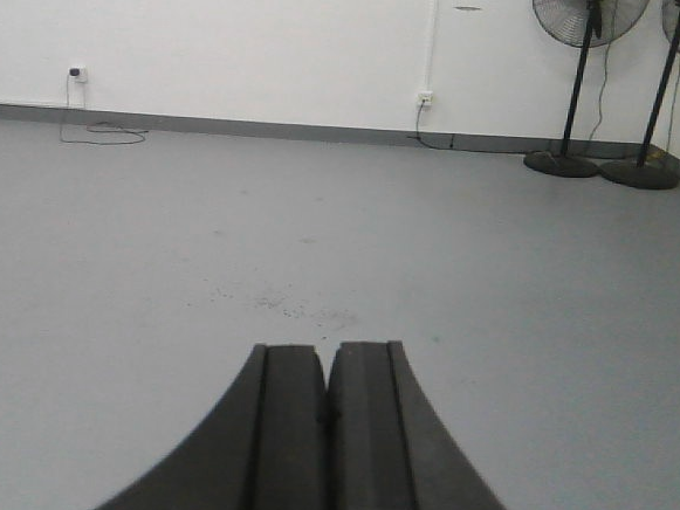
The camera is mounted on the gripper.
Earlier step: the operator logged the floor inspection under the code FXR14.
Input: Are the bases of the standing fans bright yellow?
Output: No, they are black.
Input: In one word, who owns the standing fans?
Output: Unknown
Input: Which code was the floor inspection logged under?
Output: The floor inspection was logged under the code FXR14.
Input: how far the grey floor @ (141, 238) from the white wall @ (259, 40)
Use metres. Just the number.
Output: 1.65
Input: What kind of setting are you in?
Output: A mostly empty indoor room
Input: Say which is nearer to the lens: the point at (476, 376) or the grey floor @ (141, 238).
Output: point at (476, 376)
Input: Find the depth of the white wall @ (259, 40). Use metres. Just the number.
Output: 3.33
